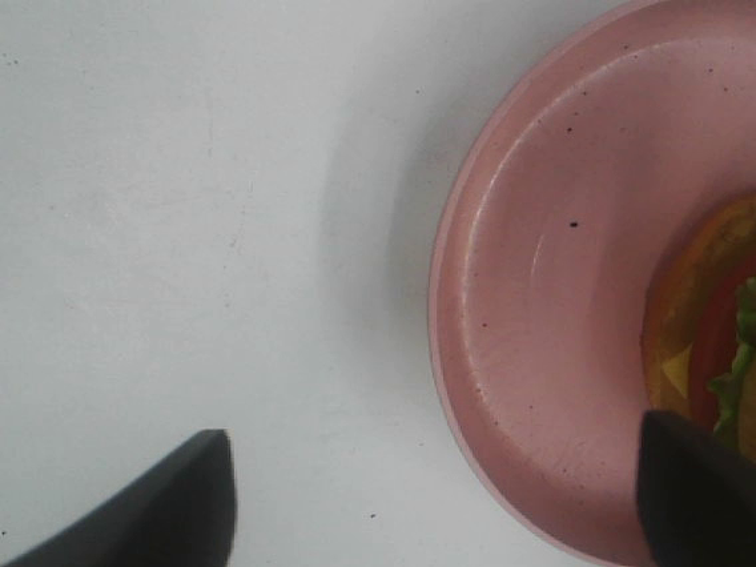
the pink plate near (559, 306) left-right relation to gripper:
Right.
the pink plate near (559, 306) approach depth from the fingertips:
0.117 m.
